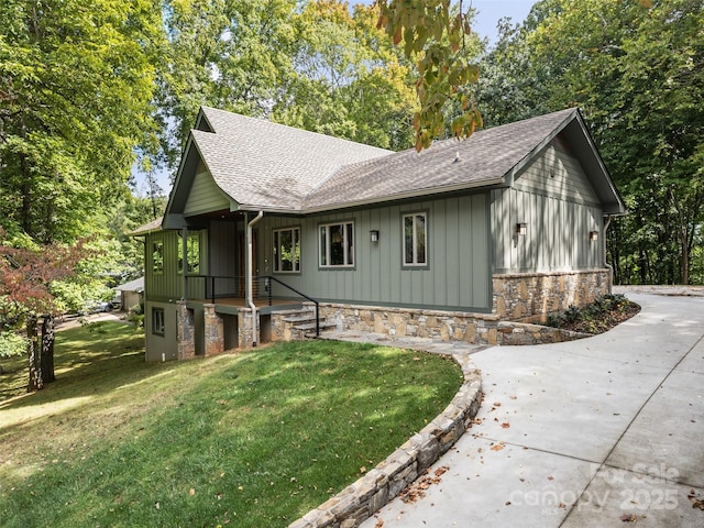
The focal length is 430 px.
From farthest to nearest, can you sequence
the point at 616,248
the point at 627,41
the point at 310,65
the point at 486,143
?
the point at 310,65 → the point at 616,248 → the point at 627,41 → the point at 486,143

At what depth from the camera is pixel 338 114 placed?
2502cm

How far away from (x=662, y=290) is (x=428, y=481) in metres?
15.6

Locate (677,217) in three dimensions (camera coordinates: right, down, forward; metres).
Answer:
(15.17, -2.18, 20.08)

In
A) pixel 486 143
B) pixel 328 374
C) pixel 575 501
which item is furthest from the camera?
pixel 486 143

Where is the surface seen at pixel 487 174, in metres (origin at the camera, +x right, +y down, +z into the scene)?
(2.48, -1.64, 7.87)

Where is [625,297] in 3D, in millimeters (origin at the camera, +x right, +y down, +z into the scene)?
(8351, 1025, 13148)

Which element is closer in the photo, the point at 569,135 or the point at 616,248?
the point at 569,135

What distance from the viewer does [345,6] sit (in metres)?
27.7

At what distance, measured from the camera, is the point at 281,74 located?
80.9ft

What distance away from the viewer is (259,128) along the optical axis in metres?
14.6

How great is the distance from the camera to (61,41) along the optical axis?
1099 centimetres

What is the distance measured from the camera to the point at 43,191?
11062 mm

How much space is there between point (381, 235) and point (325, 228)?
6.48 ft

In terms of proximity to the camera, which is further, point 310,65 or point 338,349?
point 310,65

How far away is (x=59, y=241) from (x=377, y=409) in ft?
35.6

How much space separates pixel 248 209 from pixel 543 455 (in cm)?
799

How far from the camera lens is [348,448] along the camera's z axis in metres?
4.36

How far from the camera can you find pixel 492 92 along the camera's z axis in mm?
20469

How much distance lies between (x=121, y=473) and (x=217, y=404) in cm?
159

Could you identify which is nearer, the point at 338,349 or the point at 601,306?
the point at 338,349

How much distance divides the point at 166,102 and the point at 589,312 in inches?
833

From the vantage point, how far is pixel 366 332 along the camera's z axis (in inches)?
396
